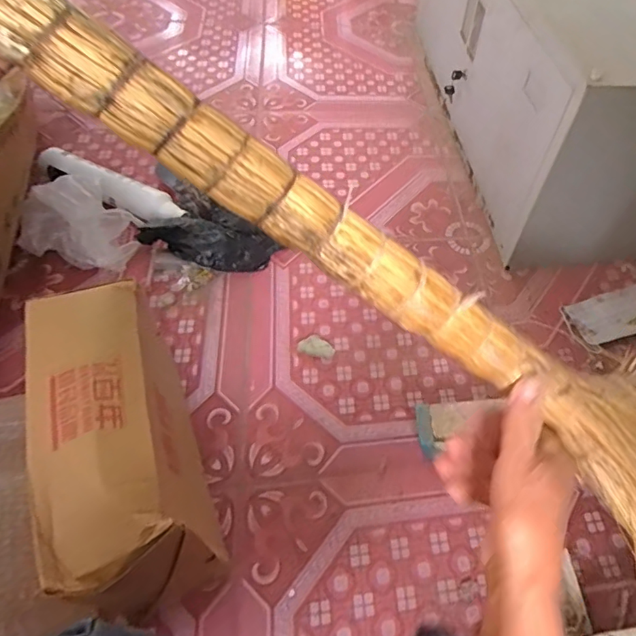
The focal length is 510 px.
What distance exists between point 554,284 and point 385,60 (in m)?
0.740

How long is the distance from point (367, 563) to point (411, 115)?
2.928 feet

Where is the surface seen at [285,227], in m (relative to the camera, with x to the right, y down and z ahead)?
(-0.017, -0.051, 0.284)

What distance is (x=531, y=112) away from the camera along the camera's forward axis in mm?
713

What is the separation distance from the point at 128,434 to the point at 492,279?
0.618 metres

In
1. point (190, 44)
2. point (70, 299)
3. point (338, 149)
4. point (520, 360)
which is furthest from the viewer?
point (190, 44)

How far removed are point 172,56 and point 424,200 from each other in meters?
0.750

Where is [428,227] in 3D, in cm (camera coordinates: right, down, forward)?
(21.3, -17.3, 94.0)

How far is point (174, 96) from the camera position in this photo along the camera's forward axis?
0.826 feet

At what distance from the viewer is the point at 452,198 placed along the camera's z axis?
0.983 meters

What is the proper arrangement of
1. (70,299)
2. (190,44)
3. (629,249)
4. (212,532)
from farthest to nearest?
(190,44)
(629,249)
(212,532)
(70,299)

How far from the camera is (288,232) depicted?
0.286m

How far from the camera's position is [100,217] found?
0.844m

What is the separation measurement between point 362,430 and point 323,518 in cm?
11.9

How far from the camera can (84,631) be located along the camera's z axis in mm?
343

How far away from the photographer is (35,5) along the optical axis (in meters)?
0.226

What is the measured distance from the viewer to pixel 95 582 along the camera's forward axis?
1.558 ft

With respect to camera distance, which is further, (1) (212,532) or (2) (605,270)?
(2) (605,270)

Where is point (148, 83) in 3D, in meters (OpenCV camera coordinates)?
(-0.081, -0.113, 0.246)

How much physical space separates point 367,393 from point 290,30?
1027mm

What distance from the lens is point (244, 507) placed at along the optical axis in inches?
28.14

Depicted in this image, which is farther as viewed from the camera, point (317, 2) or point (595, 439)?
point (317, 2)

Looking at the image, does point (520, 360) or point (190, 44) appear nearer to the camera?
point (520, 360)
